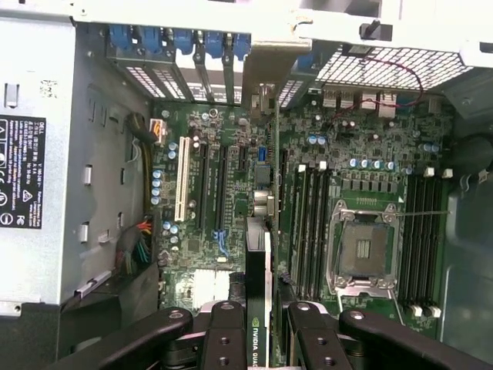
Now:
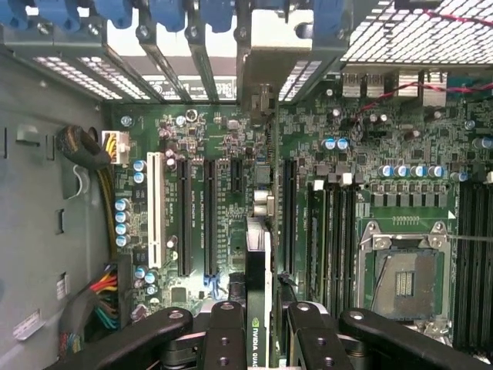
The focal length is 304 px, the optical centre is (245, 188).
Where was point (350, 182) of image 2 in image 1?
[325, 167]
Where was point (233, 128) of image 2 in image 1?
[243, 124]
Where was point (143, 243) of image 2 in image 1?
[170, 204]
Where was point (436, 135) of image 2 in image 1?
[391, 139]
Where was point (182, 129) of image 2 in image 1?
[205, 122]
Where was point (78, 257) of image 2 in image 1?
[128, 205]
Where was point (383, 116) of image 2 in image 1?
[352, 122]
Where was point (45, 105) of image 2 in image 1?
[123, 96]
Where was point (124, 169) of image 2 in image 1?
[161, 148]
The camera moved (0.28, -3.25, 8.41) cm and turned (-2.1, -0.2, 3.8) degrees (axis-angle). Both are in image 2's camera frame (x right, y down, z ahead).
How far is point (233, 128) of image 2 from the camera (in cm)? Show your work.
Match in image 1: (243, 124)
Lens distortion: small
Without the rotation = (243, 124) rotated by (2.1, 0.2, -3.8) degrees = (239, 113)
Parallax in y = 113 - 128 = -15 px
Pixels from centre = 113 - 188 = -75 px
Depth = (focal length * move down - pixels from centre * move ahead) / parallax = (304 * (-3.25) - (-75) * 8.41) / (-15) = (-988 - (-630.75)) / (-15) = -357.25 / (-15) = 23.8 cm
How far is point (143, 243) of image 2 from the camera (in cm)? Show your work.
Match in image 1: (170, 204)
Lens distortion: small
Without the rotation = (170, 204) rotated by (2.1, 0.2, -3.8) degrees = (172, 198)
Parallax in y = 198 - 243 = -45 px
Pixels from centre = 198 - 188 = 10 px
Depth = (focal length * move down - pixels from centre * move ahead) / parallax = (304 * (-3.25) - 10 * 8.41) / (-45) = (-988 - 84.1) / (-45) = -1072.1 / (-45) = 23.8 cm
